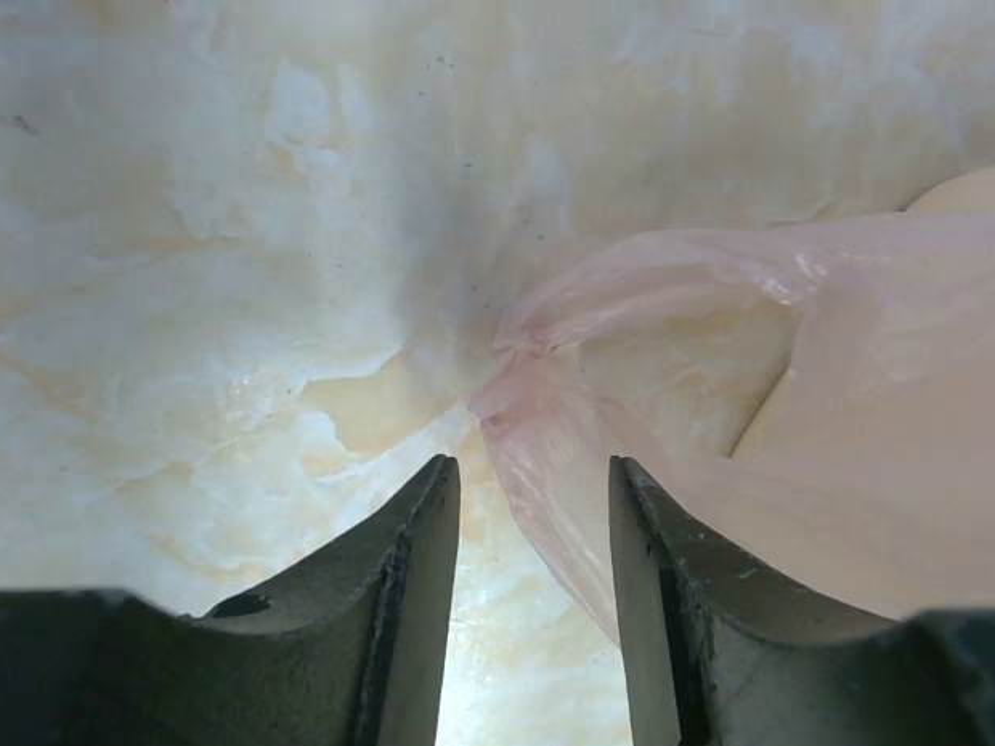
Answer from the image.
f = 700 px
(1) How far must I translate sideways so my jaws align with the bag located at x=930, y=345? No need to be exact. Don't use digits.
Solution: Right fourteen centimetres
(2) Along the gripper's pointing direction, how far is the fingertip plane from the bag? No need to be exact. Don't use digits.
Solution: Nine centimetres
